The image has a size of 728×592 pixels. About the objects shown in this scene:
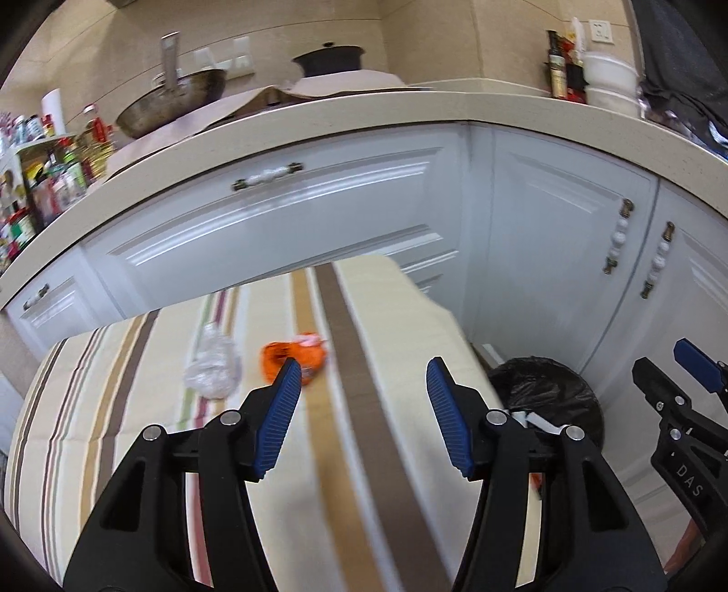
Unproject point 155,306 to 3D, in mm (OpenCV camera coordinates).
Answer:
(-411, 23, 438)

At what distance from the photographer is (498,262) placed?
0.584m

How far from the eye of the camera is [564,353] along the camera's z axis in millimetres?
451

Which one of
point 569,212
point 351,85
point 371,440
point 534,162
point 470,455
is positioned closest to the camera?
point 470,455

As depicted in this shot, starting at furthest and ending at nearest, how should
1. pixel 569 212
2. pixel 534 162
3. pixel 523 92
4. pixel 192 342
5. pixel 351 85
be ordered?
pixel 523 92, pixel 351 85, pixel 534 162, pixel 569 212, pixel 192 342

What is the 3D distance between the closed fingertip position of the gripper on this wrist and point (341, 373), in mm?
109

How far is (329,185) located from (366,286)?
232 mm

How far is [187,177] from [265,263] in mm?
212

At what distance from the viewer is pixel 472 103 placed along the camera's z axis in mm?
420

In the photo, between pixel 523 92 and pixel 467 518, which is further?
pixel 523 92

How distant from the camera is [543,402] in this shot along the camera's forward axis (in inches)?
16.97

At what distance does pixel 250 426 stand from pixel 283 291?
279 millimetres

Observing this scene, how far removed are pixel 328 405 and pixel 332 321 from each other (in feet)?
0.325

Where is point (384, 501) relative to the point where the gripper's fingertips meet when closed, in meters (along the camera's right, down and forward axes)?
(0.012, 0.097, 0.013)

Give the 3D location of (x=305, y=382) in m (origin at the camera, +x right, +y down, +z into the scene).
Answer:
(-0.051, 0.075, 0.227)

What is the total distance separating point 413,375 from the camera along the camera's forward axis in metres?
0.221

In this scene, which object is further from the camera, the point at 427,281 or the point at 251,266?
the point at 427,281

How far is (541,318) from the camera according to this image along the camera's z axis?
498mm

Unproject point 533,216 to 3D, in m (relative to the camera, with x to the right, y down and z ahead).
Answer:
(0.309, -0.144, 0.436)

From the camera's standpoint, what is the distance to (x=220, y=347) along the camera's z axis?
230mm

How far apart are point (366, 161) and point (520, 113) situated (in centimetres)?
28.4

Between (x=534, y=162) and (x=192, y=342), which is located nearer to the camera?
(x=192, y=342)

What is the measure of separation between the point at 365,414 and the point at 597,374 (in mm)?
468

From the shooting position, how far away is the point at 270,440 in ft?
0.251

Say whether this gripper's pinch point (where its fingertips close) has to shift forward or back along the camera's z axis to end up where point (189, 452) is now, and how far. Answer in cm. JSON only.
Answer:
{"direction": "back", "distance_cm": 6.9}

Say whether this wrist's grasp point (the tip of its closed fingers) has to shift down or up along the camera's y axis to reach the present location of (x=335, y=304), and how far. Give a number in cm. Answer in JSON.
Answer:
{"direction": "up", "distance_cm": 2.4}

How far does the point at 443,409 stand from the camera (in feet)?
0.304
